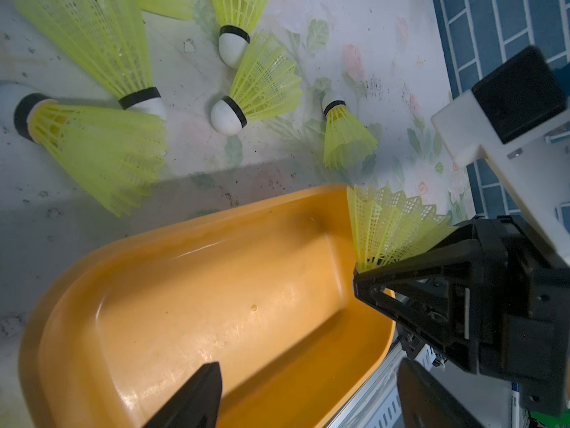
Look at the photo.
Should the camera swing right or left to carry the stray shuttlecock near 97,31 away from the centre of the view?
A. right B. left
A. right
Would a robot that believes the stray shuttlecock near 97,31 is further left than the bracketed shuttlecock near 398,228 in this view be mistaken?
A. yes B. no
B. no
